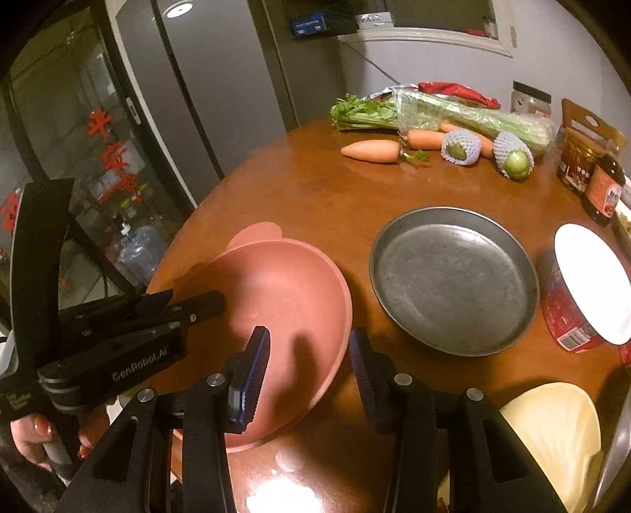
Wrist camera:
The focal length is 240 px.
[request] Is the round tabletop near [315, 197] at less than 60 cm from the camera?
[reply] Yes.
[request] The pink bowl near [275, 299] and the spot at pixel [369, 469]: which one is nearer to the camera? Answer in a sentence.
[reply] Out of the pink bowl near [275, 299] and the spot at pixel [369, 469], closest to the camera is the spot at pixel [369, 469].
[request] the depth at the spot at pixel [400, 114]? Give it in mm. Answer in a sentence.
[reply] The spot at pixel [400, 114] has a depth from the camera of 313 mm.
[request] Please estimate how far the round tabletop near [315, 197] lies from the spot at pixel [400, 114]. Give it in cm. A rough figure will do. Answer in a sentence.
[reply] The vector from the round tabletop near [315, 197] to the spot at pixel [400, 114] has a length of 22 cm.
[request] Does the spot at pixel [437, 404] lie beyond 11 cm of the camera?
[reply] No.
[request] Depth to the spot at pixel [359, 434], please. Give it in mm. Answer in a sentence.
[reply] The spot at pixel [359, 434] has a depth from the camera of 117 mm.
